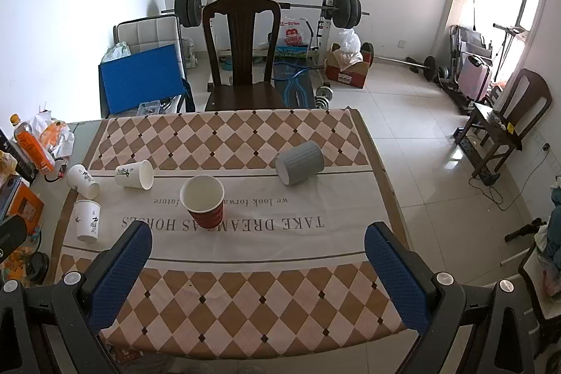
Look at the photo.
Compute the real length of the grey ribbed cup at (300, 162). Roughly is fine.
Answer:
12cm
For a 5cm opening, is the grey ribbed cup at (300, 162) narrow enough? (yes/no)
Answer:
No
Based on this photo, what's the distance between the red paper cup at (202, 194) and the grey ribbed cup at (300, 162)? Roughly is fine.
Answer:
24cm
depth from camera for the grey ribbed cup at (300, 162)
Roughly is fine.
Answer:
60cm
